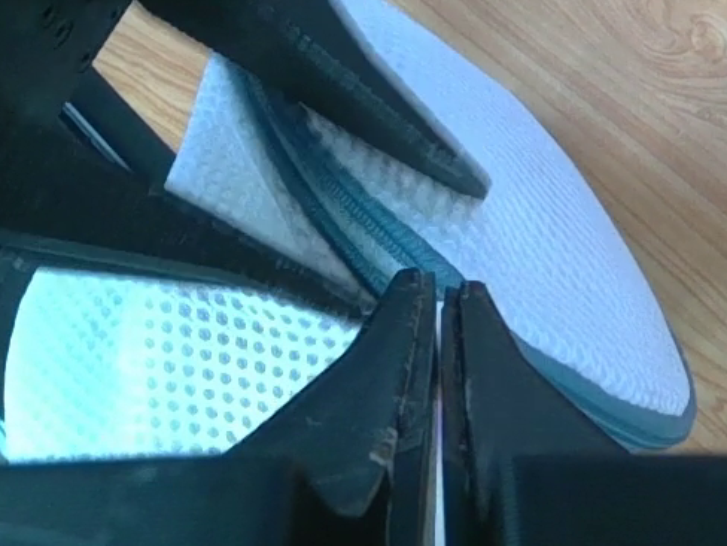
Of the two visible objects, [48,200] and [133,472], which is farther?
[48,200]

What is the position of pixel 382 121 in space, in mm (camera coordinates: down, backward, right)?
(-26, -162, 3)

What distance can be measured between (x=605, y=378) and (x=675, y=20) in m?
0.18

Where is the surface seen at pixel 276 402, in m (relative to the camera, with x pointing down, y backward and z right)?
(0.023, -0.179, -0.015)

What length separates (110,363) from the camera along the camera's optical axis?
186 millimetres

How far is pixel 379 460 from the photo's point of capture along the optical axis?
78mm

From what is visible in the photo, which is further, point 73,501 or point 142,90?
point 142,90

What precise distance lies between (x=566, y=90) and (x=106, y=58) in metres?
0.23

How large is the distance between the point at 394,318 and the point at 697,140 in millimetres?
224

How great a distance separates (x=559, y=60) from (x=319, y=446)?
280mm

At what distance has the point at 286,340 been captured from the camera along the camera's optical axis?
18.0 centimetres

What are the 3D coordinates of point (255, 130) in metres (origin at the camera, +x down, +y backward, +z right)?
(-0.026, -0.175, -0.019)

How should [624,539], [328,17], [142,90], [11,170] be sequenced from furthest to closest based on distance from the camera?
[142,90], [328,17], [11,170], [624,539]

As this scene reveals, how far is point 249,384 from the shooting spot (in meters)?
0.18

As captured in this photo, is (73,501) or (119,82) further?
(119,82)

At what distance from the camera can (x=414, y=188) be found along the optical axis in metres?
0.17

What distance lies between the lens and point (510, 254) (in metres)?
0.18

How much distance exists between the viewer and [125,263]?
147 mm

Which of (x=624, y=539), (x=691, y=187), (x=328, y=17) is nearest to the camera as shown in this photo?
(x=624, y=539)

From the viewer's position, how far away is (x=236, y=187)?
176mm

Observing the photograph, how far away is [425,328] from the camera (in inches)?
4.65

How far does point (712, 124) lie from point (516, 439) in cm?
25.5
